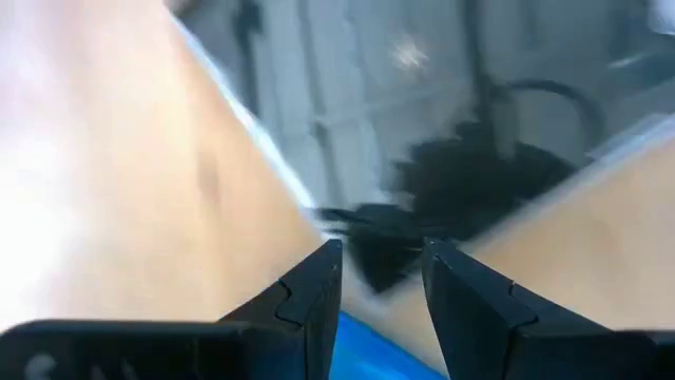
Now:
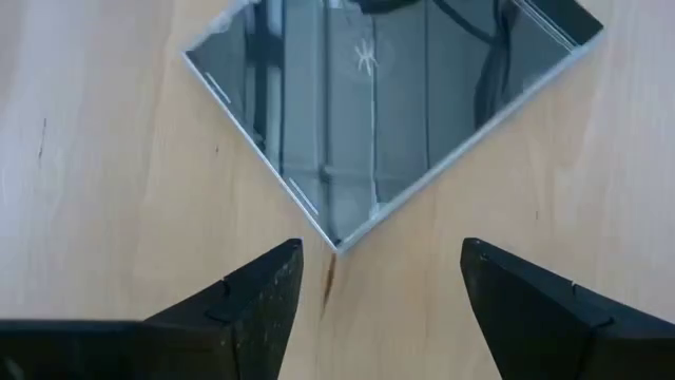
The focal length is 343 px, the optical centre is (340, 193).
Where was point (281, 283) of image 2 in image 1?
on the gripper
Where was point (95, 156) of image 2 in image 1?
out of view
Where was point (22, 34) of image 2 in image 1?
out of view
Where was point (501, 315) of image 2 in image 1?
on the gripper
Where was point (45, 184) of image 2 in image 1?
out of view
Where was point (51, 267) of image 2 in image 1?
out of view
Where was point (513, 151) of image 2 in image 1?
out of view
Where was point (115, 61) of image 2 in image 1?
out of view
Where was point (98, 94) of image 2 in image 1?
out of view
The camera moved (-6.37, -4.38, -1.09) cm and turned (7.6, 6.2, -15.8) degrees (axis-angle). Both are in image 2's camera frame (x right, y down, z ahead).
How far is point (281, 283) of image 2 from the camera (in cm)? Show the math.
Match in image 1: it moves with the camera, so can't triangulate
Estimated depth ≈ 8.2 cm
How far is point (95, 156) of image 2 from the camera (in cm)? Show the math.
Match in image 1: out of view, so can't triangulate
Estimated depth ≈ 17.6 cm
